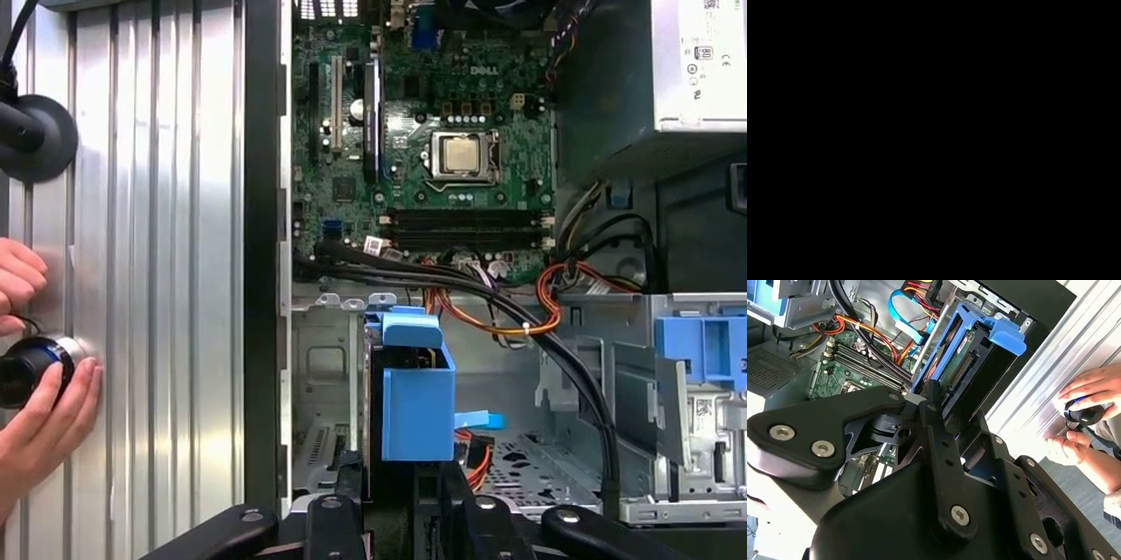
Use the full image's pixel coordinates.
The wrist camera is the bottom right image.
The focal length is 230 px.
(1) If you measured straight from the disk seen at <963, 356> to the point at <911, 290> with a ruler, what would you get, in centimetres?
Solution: Roughly 15.1 centimetres
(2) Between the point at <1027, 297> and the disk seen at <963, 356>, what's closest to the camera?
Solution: The disk seen at <963, 356>
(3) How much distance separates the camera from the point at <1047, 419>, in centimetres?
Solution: Roughly 48.6 centimetres
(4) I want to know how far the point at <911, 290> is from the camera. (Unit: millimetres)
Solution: Roughly 240 millimetres
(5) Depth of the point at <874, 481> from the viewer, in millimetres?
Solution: Roughly 471 millimetres
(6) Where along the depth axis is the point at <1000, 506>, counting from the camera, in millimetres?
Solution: Roughly 83 millimetres
